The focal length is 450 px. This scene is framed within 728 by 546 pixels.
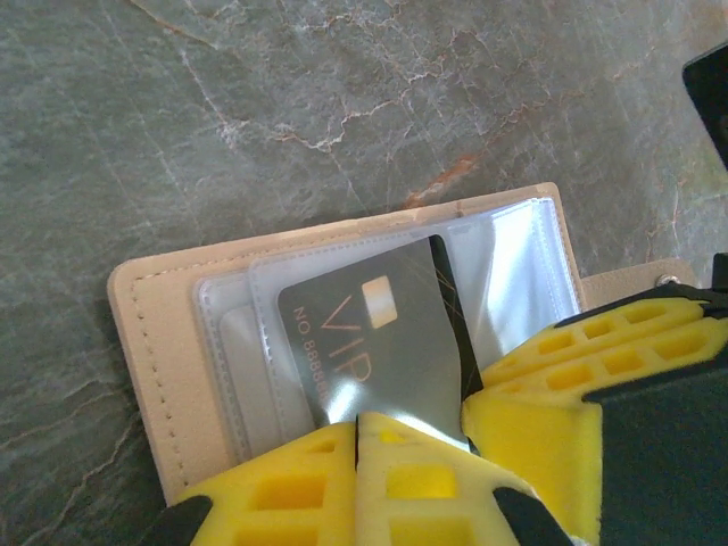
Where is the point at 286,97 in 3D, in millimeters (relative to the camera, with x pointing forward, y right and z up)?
(111, -18, 44)

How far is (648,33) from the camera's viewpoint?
1.003 ft

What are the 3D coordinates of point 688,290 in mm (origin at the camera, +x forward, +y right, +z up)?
(123, 91, -5)

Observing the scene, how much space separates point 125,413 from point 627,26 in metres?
0.342

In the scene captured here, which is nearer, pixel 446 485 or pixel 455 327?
pixel 446 485

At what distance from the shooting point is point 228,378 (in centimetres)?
8.5

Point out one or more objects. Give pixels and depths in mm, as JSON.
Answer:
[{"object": "grey vip card", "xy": [364, 341], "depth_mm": 106}, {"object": "open beige card holder", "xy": [148, 341], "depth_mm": 79}]

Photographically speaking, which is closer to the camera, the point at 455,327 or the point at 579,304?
the point at 455,327

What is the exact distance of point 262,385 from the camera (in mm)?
89

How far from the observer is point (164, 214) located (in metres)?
0.089

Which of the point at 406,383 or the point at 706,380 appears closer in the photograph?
the point at 706,380

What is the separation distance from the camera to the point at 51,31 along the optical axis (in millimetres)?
81

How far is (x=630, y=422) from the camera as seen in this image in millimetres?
90

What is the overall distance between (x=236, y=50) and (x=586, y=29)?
0.216 metres

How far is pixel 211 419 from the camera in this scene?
83 mm

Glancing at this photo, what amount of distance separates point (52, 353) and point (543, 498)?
10.6 cm

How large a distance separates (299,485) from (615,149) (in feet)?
0.804

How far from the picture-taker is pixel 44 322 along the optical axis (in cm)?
7.4
